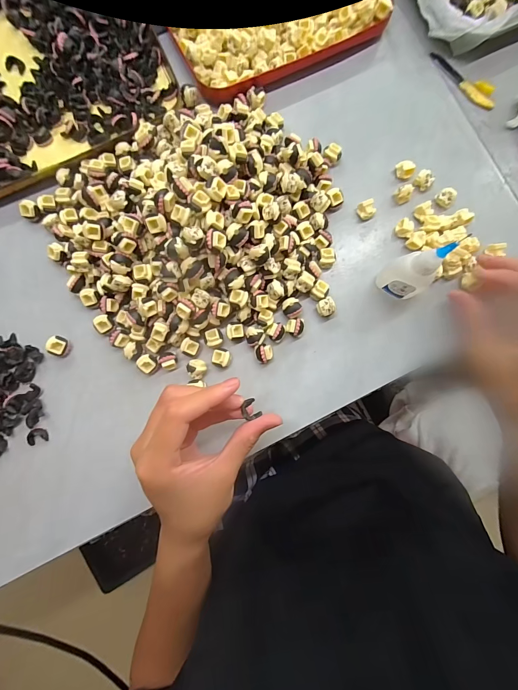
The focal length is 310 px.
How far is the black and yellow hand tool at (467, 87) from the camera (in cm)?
29.9
